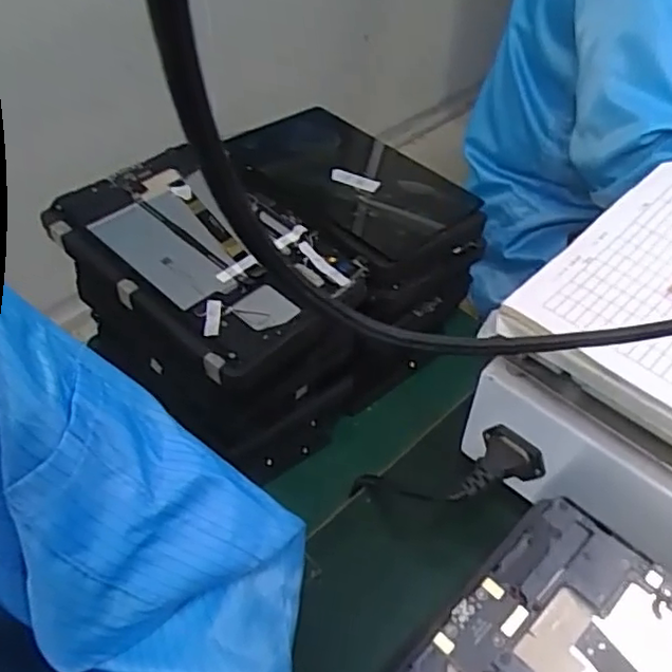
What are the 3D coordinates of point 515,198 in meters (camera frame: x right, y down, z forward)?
(0.239, -0.184, 0.885)

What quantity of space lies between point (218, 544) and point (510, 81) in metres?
0.754

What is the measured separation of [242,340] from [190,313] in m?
0.049

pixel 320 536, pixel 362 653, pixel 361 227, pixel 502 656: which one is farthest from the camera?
pixel 361 227

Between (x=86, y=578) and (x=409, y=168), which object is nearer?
(x=86, y=578)

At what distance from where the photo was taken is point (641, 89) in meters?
0.611

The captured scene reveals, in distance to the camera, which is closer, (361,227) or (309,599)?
(309,599)

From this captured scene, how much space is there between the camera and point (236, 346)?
0.499m

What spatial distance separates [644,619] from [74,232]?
0.507 metres

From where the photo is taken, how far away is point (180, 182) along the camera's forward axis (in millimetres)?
632

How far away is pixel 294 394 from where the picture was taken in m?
0.617

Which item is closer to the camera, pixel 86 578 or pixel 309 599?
pixel 86 578

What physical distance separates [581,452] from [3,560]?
294 mm

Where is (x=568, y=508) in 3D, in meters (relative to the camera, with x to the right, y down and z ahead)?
(0.103, 0.077, 0.294)

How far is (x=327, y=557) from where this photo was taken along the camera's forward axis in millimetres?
420

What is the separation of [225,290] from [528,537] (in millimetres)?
334

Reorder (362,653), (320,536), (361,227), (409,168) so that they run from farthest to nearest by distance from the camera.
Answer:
1. (409,168)
2. (361,227)
3. (320,536)
4. (362,653)

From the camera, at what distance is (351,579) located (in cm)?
40.7

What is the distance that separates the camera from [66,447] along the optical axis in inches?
9.98

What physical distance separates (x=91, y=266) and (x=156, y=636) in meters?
0.340

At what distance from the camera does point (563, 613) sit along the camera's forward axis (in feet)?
0.873

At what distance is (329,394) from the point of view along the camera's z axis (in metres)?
0.659

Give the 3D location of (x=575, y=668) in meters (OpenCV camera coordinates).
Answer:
(0.091, 0.127, 0.253)
